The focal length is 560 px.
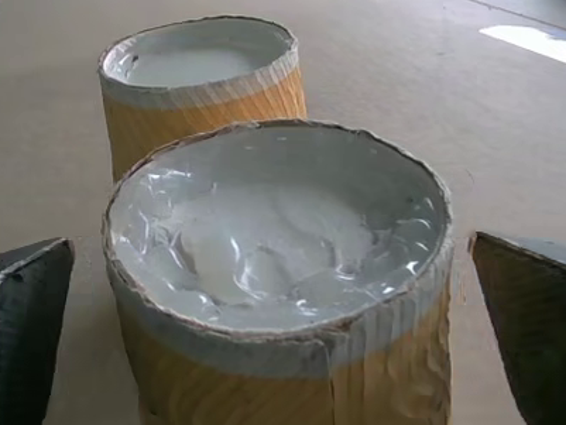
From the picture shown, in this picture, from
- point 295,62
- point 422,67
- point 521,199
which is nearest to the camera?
point 295,62

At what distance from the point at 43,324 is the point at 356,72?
0.28 m

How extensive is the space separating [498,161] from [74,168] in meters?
0.20

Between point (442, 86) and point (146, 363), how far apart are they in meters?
0.26

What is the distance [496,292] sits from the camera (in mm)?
98

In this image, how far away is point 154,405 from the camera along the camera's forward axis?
3.33 inches

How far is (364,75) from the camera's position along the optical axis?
0.32 meters

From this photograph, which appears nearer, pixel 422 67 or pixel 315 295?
pixel 315 295

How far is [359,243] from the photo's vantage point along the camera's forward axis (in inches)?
3.21

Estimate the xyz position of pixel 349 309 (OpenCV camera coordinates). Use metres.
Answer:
(0.009, 0.013, 0.078)

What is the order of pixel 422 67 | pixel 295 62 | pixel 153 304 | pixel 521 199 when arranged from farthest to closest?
pixel 422 67 → pixel 521 199 → pixel 295 62 → pixel 153 304

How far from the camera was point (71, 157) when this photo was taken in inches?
10.97

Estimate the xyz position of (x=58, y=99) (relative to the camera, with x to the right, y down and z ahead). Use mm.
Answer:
(-144, -72, 342)

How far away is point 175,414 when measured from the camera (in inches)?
3.20

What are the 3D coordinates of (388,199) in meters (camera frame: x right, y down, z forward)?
(0.016, -0.002, 0.088)

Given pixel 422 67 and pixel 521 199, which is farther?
pixel 422 67

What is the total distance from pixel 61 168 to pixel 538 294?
23.9cm

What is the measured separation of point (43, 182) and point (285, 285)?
0.725ft

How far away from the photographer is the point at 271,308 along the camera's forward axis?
0.07 m

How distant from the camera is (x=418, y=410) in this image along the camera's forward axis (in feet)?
0.27

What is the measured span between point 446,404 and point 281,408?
0.097 ft

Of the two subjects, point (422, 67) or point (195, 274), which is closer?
point (195, 274)

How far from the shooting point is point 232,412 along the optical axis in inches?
2.97
